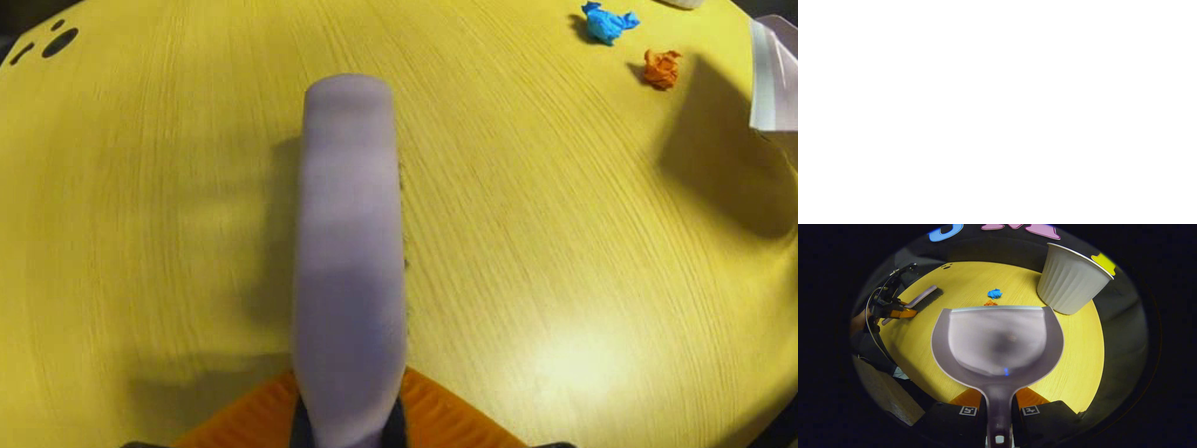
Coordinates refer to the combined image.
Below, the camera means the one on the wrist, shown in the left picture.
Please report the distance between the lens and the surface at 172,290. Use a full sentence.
Measured from the camera, the surface at 172,290 is 155 mm away.

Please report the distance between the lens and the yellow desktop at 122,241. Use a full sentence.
Measured from the camera, the yellow desktop at 122,241 is 162 mm away.

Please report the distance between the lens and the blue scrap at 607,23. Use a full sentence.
Measured from the camera, the blue scrap at 607,23 is 220 mm away.

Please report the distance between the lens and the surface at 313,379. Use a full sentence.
Measured from the camera, the surface at 313,379 is 105 mm away.

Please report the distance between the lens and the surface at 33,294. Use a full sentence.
Measured from the camera, the surface at 33,294 is 143 mm away.

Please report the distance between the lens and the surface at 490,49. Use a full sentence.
Measured from the camera, the surface at 490,49 is 220 mm away.

